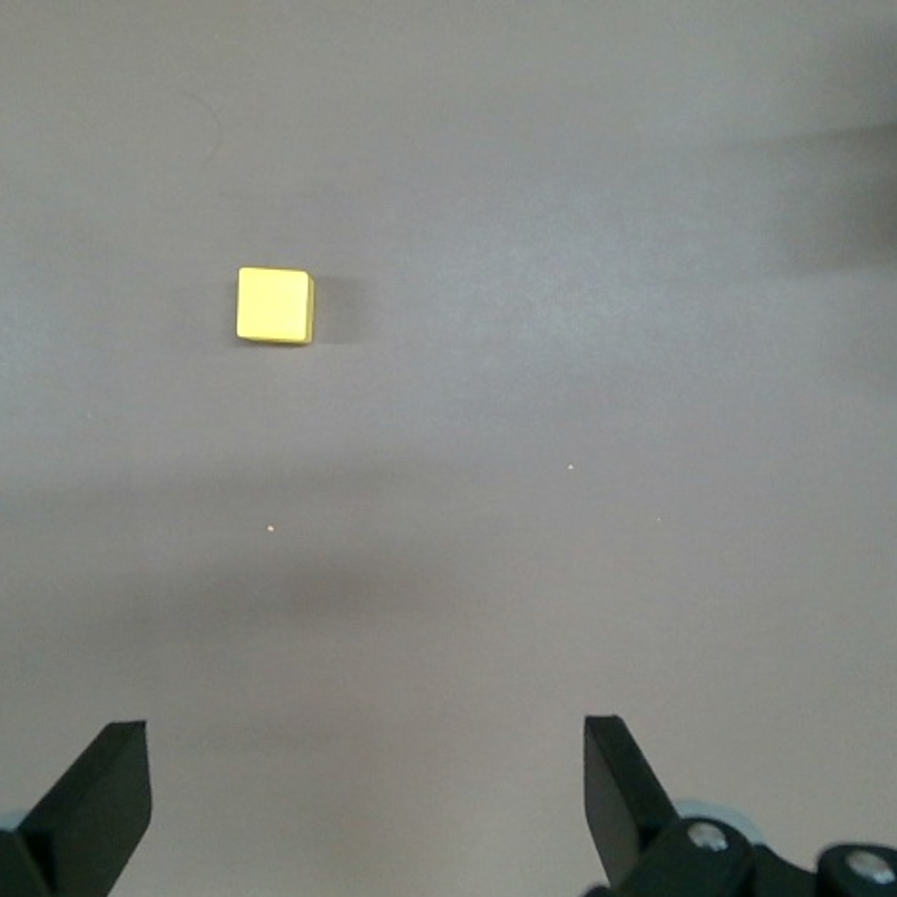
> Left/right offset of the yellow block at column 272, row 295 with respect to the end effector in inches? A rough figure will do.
left: 3 in
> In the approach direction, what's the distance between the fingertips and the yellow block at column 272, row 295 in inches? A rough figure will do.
15 in
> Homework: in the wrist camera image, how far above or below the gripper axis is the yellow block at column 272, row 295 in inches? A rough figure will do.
up: 5 in
